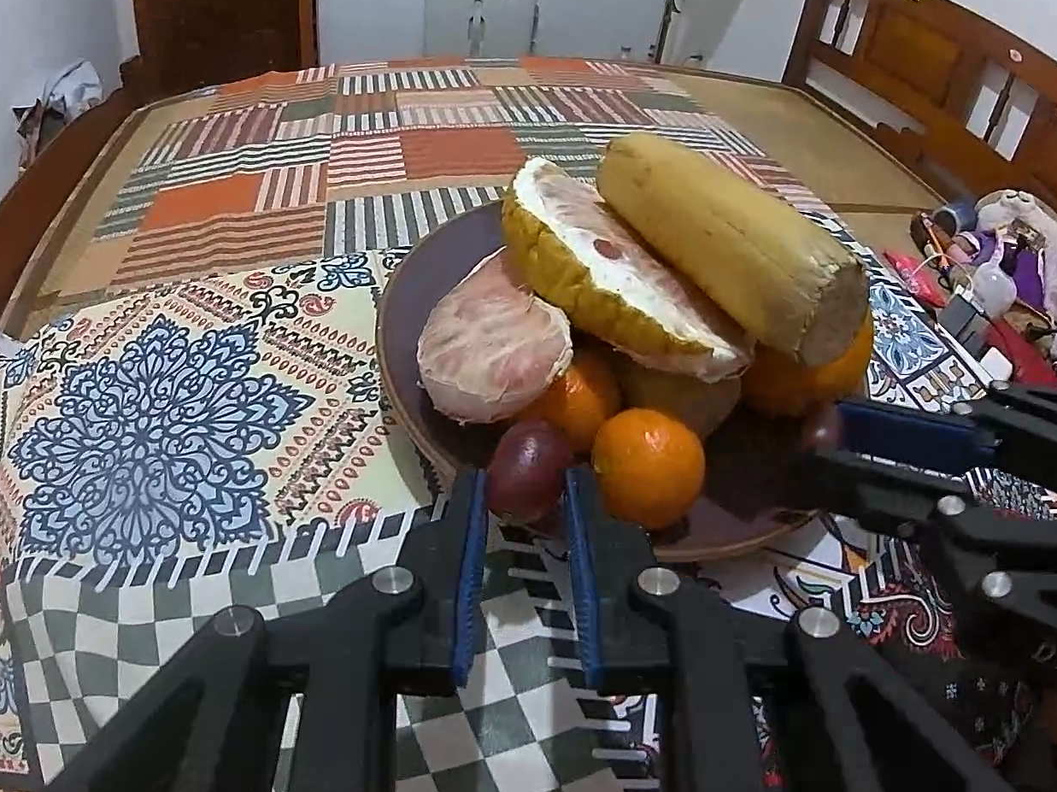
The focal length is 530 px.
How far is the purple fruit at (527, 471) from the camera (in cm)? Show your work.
Actual span ≈ 2.5 cm
Opposite edges: (510, 519), (545, 422)
Span in the image = √((545 - 510)² + (519 - 422)²) = 103 px
Distance from the camera = focal length × actual span / span in the image = 530 × 2.5 / 103 = 12.9 cm
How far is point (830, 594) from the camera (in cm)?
14.2
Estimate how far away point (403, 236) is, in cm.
57.4
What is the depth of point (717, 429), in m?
0.18
